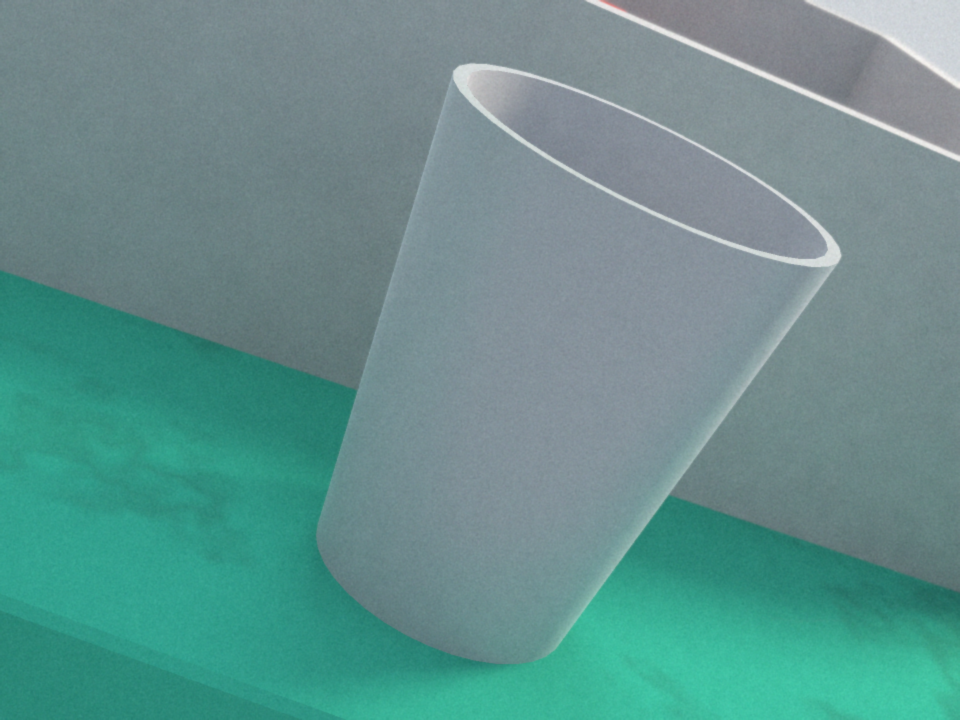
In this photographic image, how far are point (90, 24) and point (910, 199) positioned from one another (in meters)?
0.22

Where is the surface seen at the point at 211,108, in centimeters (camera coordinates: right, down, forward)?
(-6.7, -6.3, 40.0)

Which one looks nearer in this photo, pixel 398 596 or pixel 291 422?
pixel 398 596

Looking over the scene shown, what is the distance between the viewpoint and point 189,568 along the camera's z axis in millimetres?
325

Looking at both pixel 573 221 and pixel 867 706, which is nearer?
pixel 573 221

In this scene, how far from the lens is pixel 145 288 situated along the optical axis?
0.42 meters

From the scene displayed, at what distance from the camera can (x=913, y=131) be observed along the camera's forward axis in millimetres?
666

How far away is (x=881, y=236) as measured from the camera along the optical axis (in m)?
0.44

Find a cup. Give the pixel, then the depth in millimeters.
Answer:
(550,359), 304 millimeters

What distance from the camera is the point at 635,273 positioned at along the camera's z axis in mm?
294

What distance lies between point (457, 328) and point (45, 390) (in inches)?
4.29

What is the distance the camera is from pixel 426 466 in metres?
0.32

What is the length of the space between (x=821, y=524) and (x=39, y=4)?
26.4cm

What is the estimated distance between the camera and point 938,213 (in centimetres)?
43.9

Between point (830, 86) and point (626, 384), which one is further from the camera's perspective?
point (830, 86)

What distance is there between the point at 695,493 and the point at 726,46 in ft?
1.01

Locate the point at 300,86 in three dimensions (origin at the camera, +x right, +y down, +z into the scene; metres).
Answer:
(-0.045, -0.068, 0.400)

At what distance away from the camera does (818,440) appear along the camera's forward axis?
1.527 ft
